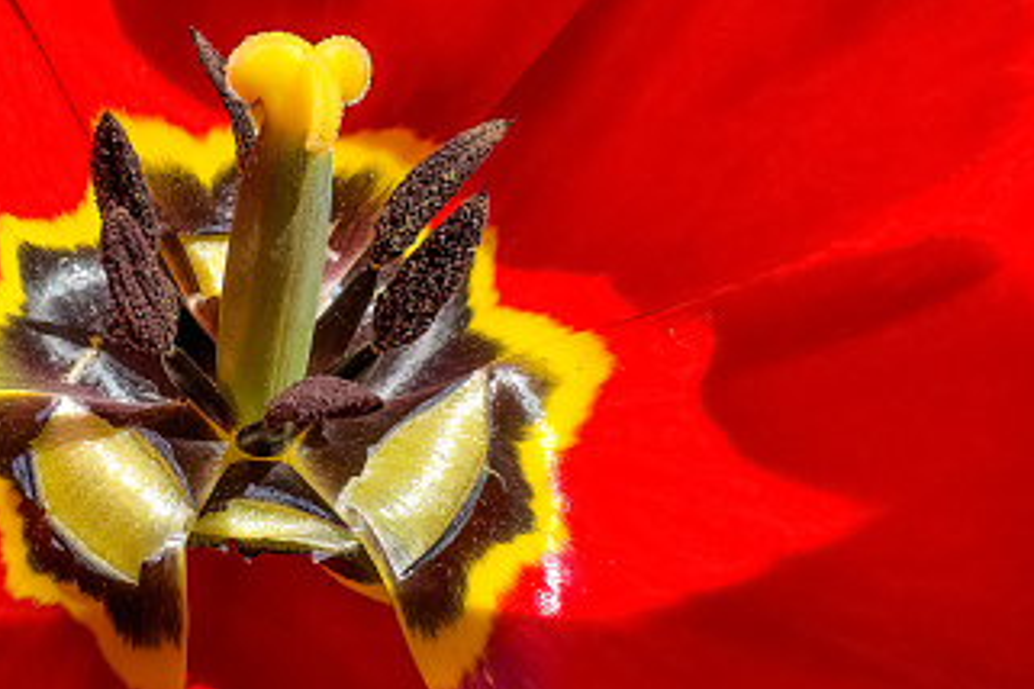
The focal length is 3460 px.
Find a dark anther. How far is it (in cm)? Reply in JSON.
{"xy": [430, 275], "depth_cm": 26.1}
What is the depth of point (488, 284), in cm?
28.0
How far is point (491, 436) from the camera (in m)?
0.271
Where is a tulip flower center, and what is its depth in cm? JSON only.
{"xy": [256, 371], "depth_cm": 25.3}
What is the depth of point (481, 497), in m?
0.268
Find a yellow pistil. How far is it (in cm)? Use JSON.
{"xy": [281, 210], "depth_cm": 25.0}
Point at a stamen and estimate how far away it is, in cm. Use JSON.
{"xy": [401, 233], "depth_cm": 26.5}
